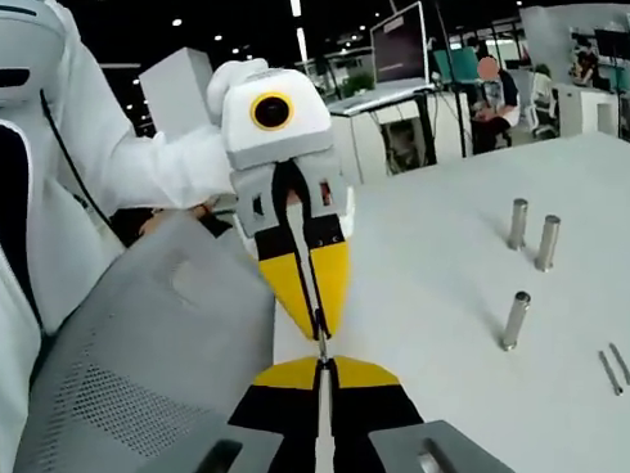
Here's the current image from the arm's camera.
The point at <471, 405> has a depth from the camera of 15.6 centimeters.
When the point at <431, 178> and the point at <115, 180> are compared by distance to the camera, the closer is the point at <115, 180>.
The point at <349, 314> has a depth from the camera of 28.6 centimeters.
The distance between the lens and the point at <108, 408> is 13.0 centimeters.
